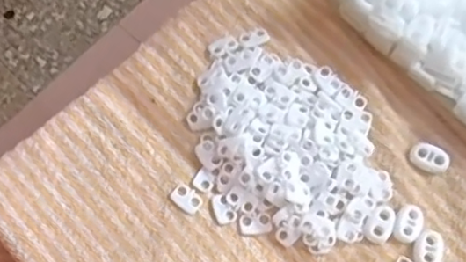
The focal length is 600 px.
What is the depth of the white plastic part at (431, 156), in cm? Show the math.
Edges: (407, 158), (450, 158)
Physical size ≈ 2.5 cm
Apparent size = 450 − 407 = 43 px
Distance from the camera = focal length × physical size / apparent size = 600 × 2.5 / 43 = 34.9 cm
